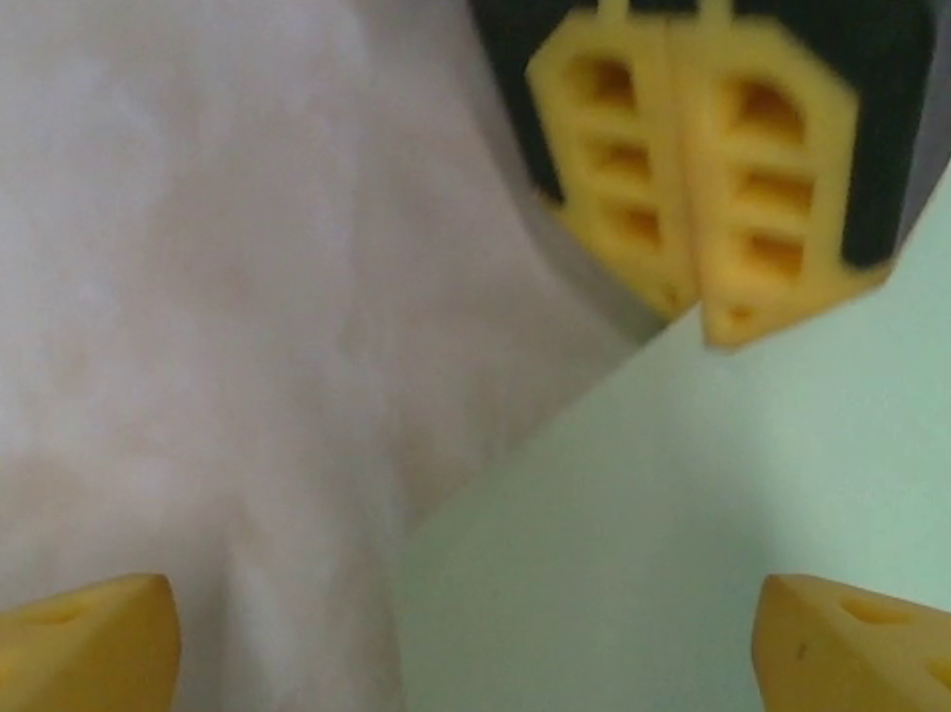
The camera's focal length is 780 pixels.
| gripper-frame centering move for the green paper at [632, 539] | right: 2.9 cm, down: 2.2 cm |
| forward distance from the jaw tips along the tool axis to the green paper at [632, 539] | 3.8 cm |
